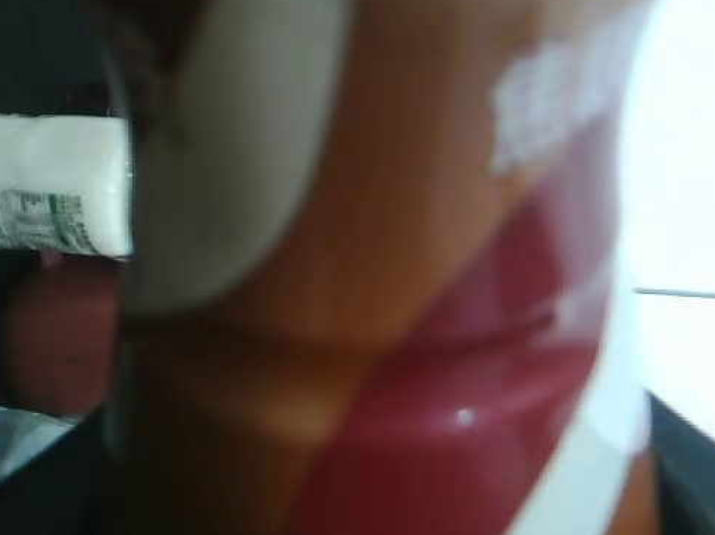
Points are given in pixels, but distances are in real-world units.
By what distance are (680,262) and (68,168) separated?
330mm

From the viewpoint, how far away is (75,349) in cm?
26.9

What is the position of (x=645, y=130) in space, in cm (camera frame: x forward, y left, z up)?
(40.6, -16.4, 7.9)

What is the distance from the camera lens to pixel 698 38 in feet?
1.325

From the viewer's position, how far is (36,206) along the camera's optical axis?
0.207 metres

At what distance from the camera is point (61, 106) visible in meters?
0.342

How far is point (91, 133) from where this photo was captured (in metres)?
0.214

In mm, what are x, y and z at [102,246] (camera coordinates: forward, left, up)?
(211, 73, 6)

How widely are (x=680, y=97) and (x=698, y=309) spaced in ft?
0.396

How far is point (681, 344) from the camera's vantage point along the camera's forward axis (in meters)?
0.399

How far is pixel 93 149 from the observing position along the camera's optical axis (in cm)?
21.0

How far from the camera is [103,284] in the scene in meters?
0.272

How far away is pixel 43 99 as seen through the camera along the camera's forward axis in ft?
1.092

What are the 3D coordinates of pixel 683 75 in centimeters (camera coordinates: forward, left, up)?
(40.5, -18.6, 11.0)

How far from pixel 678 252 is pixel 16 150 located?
0.340m
